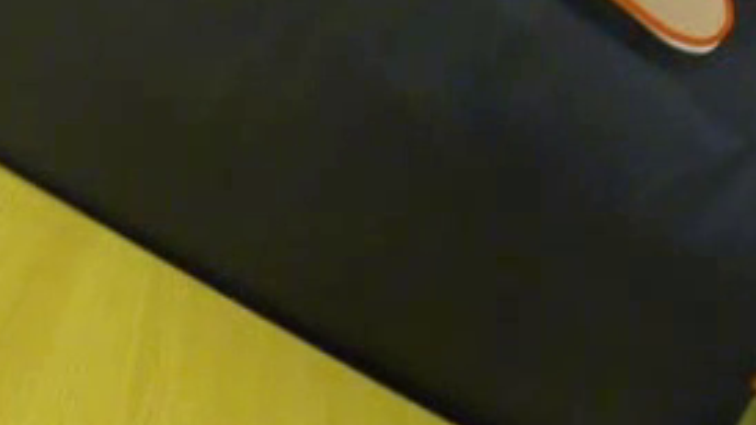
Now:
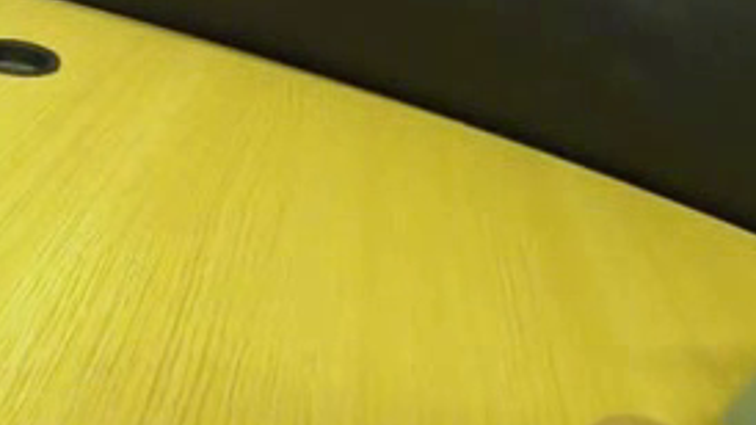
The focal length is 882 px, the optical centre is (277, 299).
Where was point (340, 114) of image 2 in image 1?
out of view
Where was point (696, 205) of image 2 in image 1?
[262, 306]
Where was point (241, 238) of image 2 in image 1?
out of view
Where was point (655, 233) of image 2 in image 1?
[168, 330]
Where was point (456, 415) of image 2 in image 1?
out of view
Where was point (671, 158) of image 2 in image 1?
[237, 251]
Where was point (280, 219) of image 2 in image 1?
out of view
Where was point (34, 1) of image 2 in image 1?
out of view
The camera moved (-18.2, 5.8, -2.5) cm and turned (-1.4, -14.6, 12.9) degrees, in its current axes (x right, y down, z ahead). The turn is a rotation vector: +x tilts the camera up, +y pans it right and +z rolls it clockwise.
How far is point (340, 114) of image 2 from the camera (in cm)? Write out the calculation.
Same point in image 1: out of view, so can't triangulate
Depth by eye ≈ 54.8 cm
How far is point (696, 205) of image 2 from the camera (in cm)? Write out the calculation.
Same point in image 1: (262, 306)
Lens distortion: too large to triangulate
Depth by eye ≈ 63.5 cm
